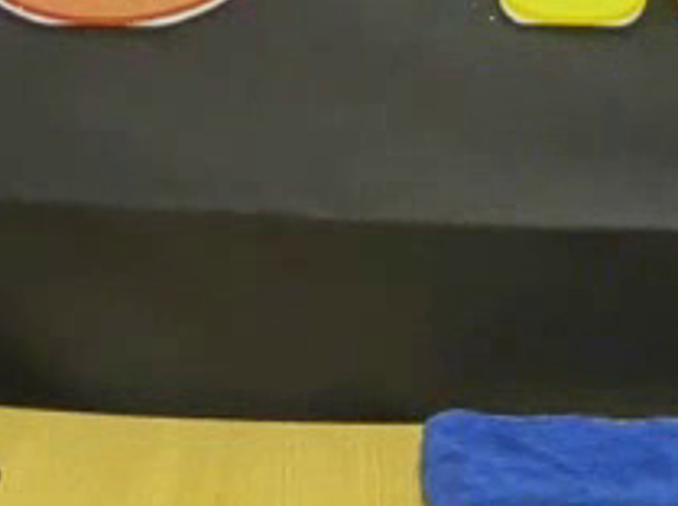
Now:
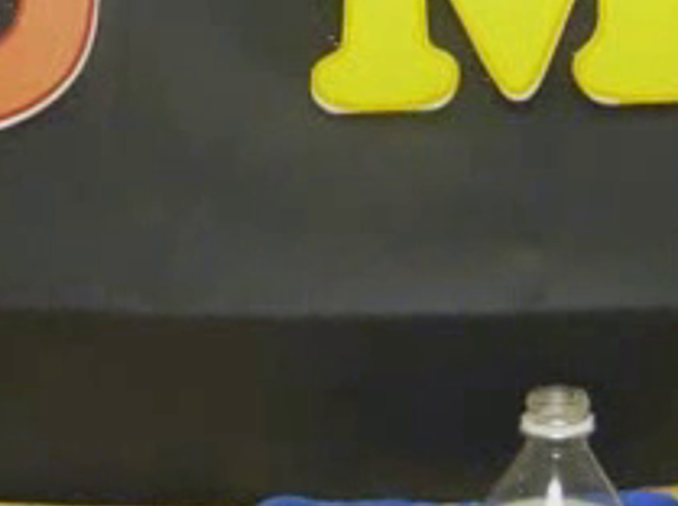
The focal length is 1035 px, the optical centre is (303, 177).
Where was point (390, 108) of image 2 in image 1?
[578, 22]
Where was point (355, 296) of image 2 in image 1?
[540, 211]
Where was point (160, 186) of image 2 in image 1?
[345, 91]
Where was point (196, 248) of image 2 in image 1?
[381, 156]
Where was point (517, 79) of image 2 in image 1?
out of view
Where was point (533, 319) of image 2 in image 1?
out of view
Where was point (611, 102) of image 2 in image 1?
out of view
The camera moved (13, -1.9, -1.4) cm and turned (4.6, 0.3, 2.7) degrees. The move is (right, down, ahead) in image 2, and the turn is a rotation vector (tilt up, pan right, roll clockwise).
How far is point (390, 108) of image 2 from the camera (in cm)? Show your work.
Same point in image 1: (578, 22)
Lens distortion: too large to triangulate
Depth ≈ 74.8 cm
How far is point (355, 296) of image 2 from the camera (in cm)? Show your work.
Same point in image 1: (540, 211)
Lens distortion: too large to triangulate
Depth ≈ 73.0 cm
